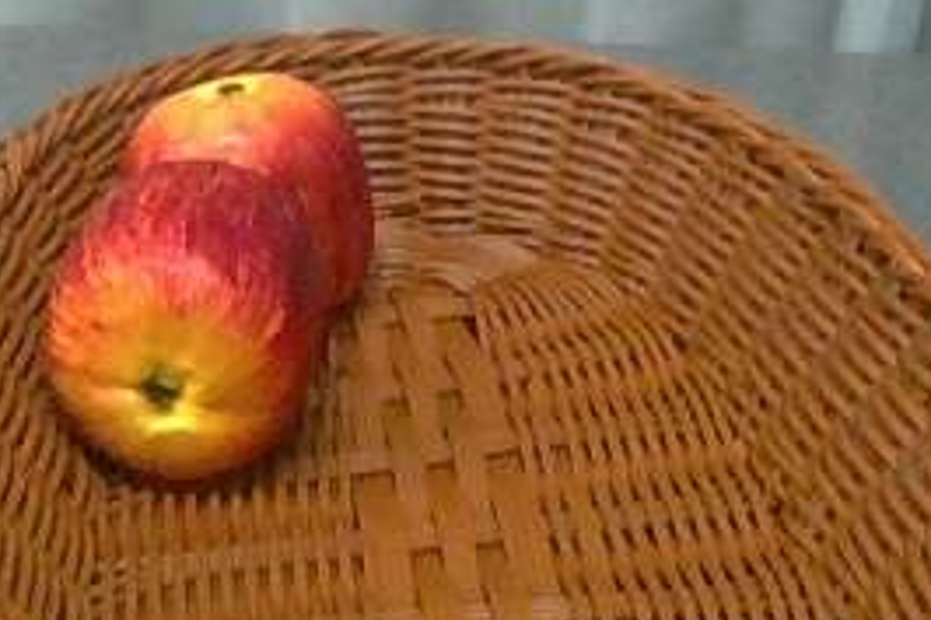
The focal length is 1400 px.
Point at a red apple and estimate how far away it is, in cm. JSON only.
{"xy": [264, 120], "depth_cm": 37.0}
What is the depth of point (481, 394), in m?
0.377
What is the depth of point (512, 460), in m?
0.355
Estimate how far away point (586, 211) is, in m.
0.435
